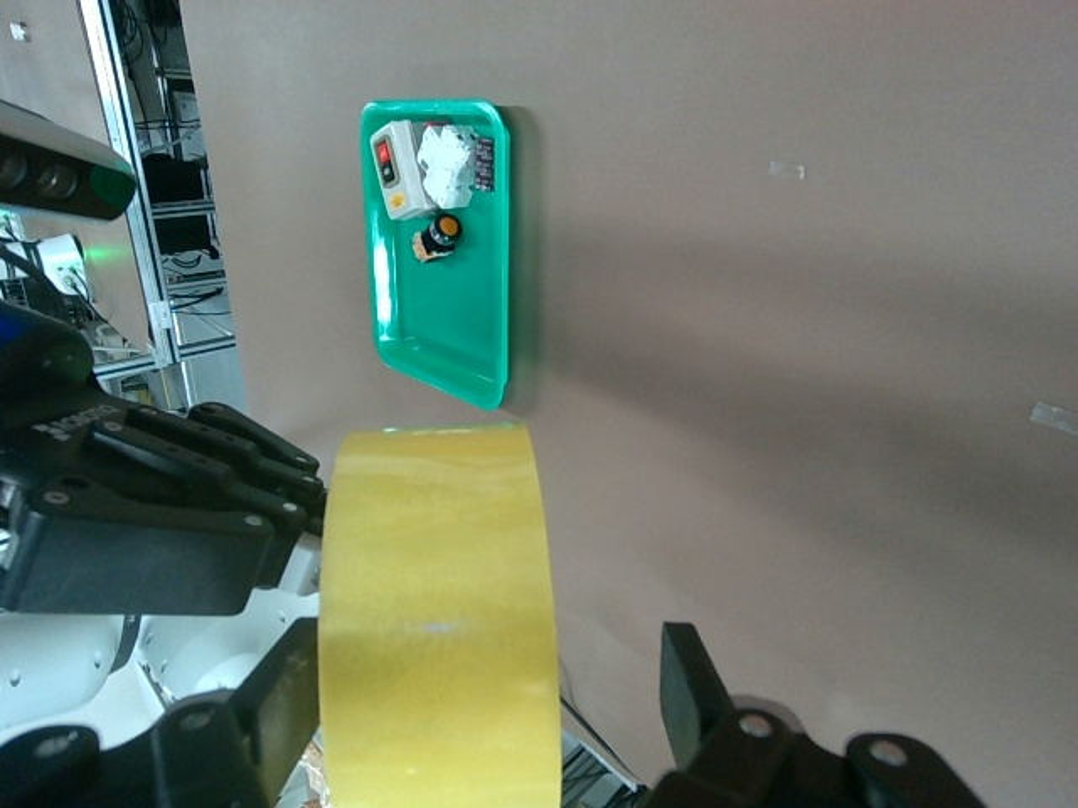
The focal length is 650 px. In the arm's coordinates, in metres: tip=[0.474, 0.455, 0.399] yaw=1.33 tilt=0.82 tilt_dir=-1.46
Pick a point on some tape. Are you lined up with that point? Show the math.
Tape: pixel (435, 623)
Where the gripper would land if it went straight down: (500, 643)
Gap right in the image ≈ 0.007 m (measured parallel to the ground, though from here the point appears left of the landing spot)
Gap up in the image ≈ 0.023 m
Image right, in the arm's axes = (cos(yaw), sin(yaw)) = (cos(1.33), sin(1.33)) = (0.238, 0.971)
Image up, in the arm's axes = (-sin(yaw), cos(yaw)) = (-0.971, 0.238)
Move = gap right * image right + gap up * image up = 0.007 * (0.238, 0.971) + 0.023 * (-0.971, 0.238) = (-0.021, 0.012) m
Goal = tip + move = (0.474, 0.455) + (-0.021, 0.012) = (0.453, 0.467) m
Distance to move = sqrt((-0.021)^2 + 0.012^2) = 0.024 m
Lined up (within 0.02 m)? 0.024 >= 0.02, so no
